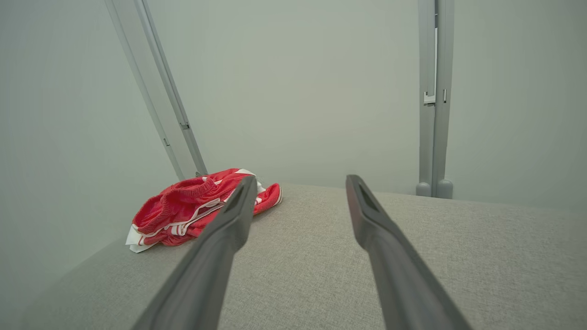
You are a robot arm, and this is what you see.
<question>Point (300, 266) further away than the garment at (192, 211)? Return a boolean.</question>
<answer>false</answer>
<question>Which object lies further away from the lens, point (98, 261) or point (427, 143)?</question>
<answer>point (427, 143)</answer>
<question>Depth-wise, point (348, 113) or point (481, 287): which comes first?</question>
<answer>point (481, 287)</answer>
<question>How much distance separates the camera from point (58, 55)? (in centimetres) Spell it out.</question>
<answer>sixty-four centimetres</answer>
<question>Determine the distance from point (427, 143) to the garment at (192, 211). (in centimetres) Spell it out.</question>
<answer>fifty-nine centimetres</answer>
<question>the depth at point (310, 107)? (in centimetres) Spell it out.</question>
<answer>seventy-two centimetres</answer>
<question>Can you estimate how far point (300, 266) is from point (481, 287)? (in centimetres) Spell it out.</question>
<answer>nineteen centimetres</answer>
